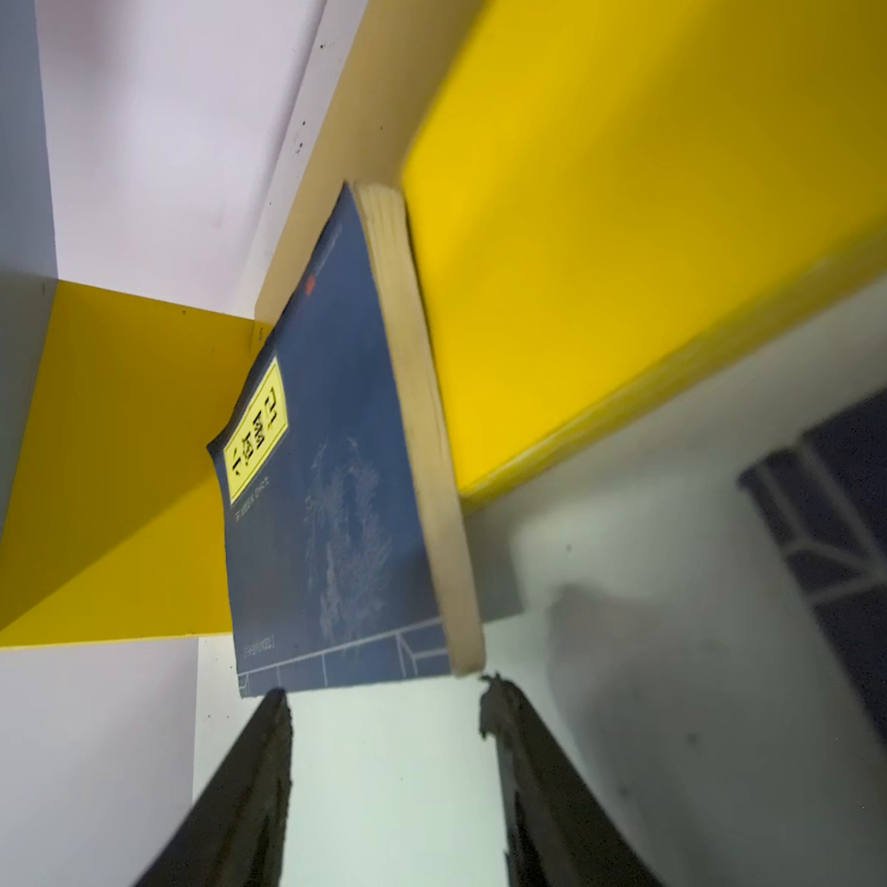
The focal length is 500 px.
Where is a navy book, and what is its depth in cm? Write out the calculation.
Pixel: (353, 605)
Endpoints: (309, 261), (363, 683)
Size in pixels = sqrt((363 - 309)^2 + (683 - 261)^2) = 425 px
Actual size: about 12.6 cm
Depth = focal length * actual size / size in pixels = 500 * 12.6 / 425 = 14.8 cm
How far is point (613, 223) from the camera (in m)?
0.081
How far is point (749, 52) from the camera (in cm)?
6.4
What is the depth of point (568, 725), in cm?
9.6
